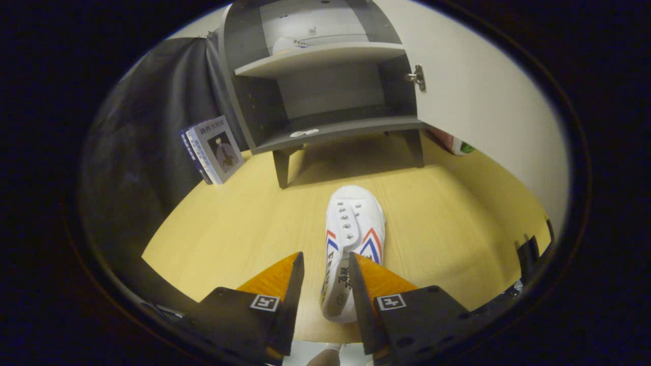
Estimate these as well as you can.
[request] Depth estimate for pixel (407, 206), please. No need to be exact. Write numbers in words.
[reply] Twenty-six centimetres.
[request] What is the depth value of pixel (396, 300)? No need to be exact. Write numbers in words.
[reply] Six centimetres.
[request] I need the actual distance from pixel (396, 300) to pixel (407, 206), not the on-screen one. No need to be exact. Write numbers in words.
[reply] Twenty-three centimetres.
